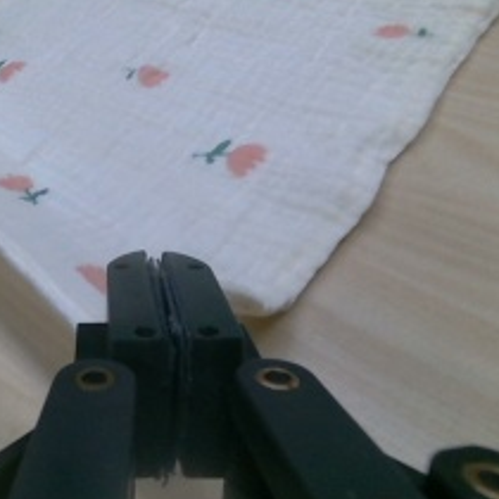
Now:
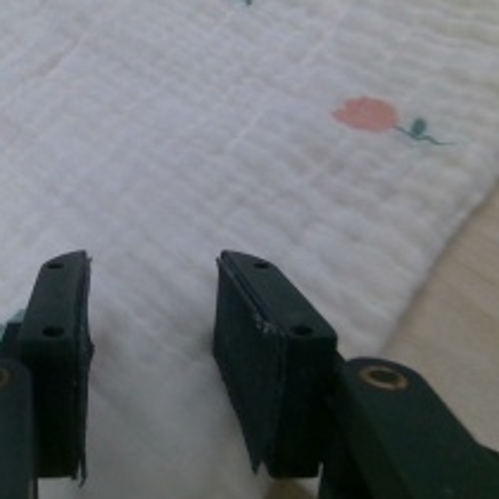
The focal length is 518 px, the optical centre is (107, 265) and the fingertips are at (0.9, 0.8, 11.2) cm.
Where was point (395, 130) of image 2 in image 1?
[408, 36]
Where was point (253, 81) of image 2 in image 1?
[319, 28]
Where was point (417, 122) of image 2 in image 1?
[420, 29]
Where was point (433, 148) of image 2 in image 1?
[432, 38]
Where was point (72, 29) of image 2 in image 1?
[199, 20]
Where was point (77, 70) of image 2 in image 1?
[210, 38]
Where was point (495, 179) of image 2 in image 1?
[471, 47]
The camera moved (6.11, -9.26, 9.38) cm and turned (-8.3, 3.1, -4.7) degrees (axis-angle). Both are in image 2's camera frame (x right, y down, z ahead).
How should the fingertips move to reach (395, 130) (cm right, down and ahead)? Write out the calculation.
Match in image 1: (408, 36)
Lens distortion: small
Without the rotation = (408, 36) rotated by (8.3, -3.1, 4.7) degrees = (414, -25)
Parallax in y = -25 - 130 = -155 px
Pixels from centre = -25 - 265 = -290 px
Depth = (focal length * move down - pixels from centre * move ahead) / parallax = (518 * (-9.26) - (-290) * 9.38) / (-155) = (-4796.68 - (-2720.2)) / (-155) = -2076.48 / (-155) = 13.4 cm
Right of the camera = (x - centre x) * depth / focal length = (395 - 107) * 13.4 / 518 = 7.5 cm
Down from the camera = (y - centre y) * depth / focal length = (130 - 265) * 13.4 / 518 = -3.5 cm
Offset = (right, down, depth) - fingertips = (7.5, -3.5, 13.4) - (0.9, 0.8, 11.2) = (6.6, -4.3, 2.2) cm
Would the fingertips close on that exact spot? no
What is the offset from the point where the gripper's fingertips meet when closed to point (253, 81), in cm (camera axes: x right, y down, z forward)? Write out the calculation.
Match in image 1: (319, 28)
Lens distortion: small
Without the rotation = (319, 28) rotated by (8.3, -3.1, 4.7) degrees = (325, -44)
Parallax in y = -44 - 81 = -125 px
Pixels from centre = -44 - 265 = -309 px
Depth = (focal length * move down - pixels from centre * move ahead) / parallax = (518 * (-9.26) - (-309) * 9.38) / (-125) = (-4796.68 - (-2898.42)) / (-125) = -1898.26 / (-125) = 15.2 cm
Right of the camera = (x - centre x) * depth / focal length = (253 - 107) * 15.2 / 518 = 4.3 cm
Down from the camera = (y - centre y) * depth / focal length = (81 - 265) * 15.2 / 518 = -5.4 cm
Offset = (right, down, depth) - fingertips = (4.3, -5.4, 15.2) - (0.9, 0.8, 11.2) = (3.4, -6.2, 4.0) cm
Would the fingertips close on that exact spot? no
